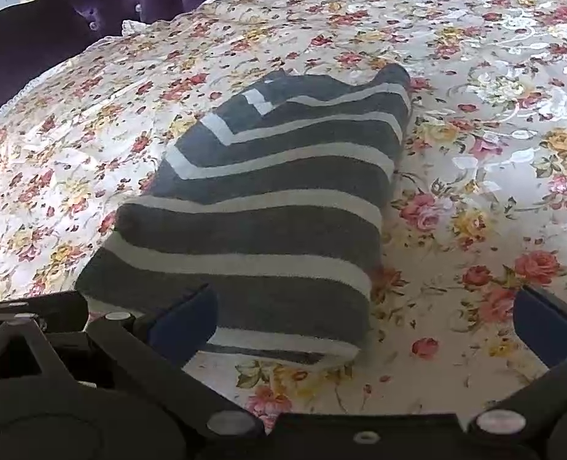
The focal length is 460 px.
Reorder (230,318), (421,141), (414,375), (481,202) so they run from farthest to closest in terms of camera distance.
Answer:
(421,141) > (481,202) > (230,318) > (414,375)

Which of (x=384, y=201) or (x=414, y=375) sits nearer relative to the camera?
(x=414, y=375)

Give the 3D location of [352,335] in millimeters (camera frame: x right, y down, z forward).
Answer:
(29, 46, 195)

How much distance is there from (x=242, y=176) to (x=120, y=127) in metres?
0.27

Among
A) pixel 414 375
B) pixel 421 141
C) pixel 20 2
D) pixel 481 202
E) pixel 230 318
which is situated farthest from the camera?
pixel 20 2

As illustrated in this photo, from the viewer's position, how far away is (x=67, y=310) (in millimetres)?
155

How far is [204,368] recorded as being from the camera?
0.757 feet

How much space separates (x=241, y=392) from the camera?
0.21 metres

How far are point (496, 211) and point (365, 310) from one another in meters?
0.10

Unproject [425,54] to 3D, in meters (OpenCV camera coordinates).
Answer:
(0.129, -0.164, 0.389)

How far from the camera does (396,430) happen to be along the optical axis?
0.197 ft

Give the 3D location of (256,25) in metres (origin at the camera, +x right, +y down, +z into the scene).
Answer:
(-0.043, -0.266, 0.561)

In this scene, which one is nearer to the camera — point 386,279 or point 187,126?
point 386,279

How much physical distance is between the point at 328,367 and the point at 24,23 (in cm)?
91.1

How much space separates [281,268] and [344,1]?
18.53 inches

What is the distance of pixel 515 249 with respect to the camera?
219 millimetres

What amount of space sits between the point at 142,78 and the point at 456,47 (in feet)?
1.30

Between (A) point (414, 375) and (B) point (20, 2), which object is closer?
(A) point (414, 375)

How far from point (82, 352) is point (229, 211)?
17.7 centimetres

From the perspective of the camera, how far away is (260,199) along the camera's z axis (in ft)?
0.82

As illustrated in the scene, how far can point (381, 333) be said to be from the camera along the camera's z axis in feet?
0.69

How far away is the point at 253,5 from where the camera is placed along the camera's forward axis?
652 millimetres

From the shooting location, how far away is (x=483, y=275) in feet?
0.70
